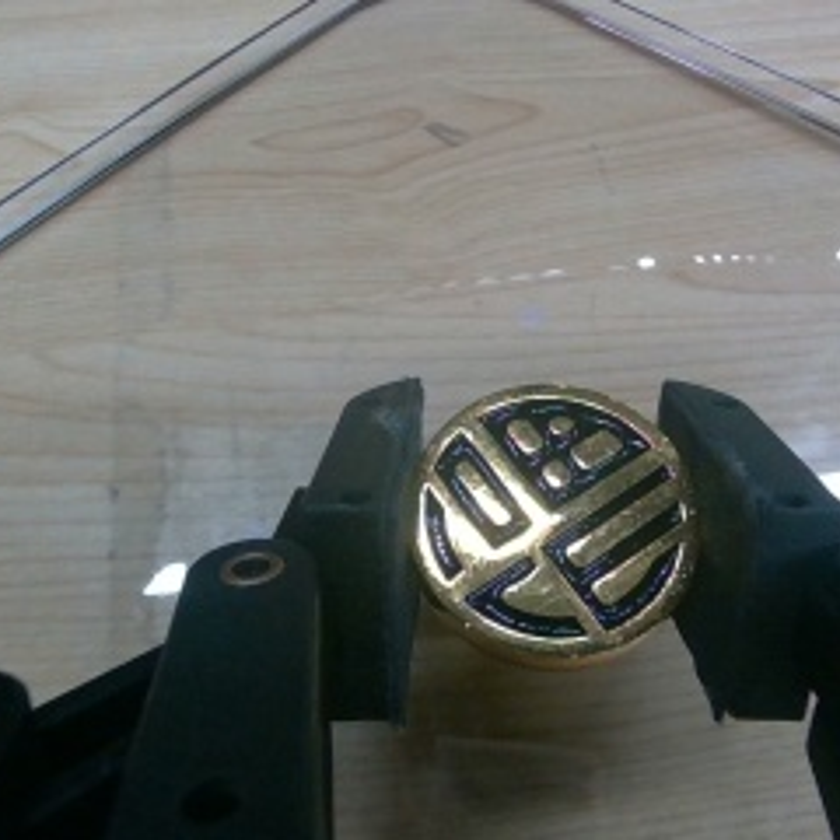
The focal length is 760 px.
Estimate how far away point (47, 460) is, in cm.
12.8
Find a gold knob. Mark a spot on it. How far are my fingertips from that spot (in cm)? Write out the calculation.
Where the fingertips would meet: at (534, 471), depth ≈ 11.4 cm
Gold knob: at (554, 523), depth ≈ 7.5 cm
Ahead = object depth - fingertip depth = 7.5 - 11.4 = -3.9 cm
Right of the fingertips ≈ -0.1 cm
Down from the fingertips ≈ 0.3 cm
Total distance = √(ahead² + right² + down²) = √((-3.9)² + (-0.1)² + 0.3²) = 3.9 cm
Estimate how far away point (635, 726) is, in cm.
10.8
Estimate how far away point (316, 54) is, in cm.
17.9
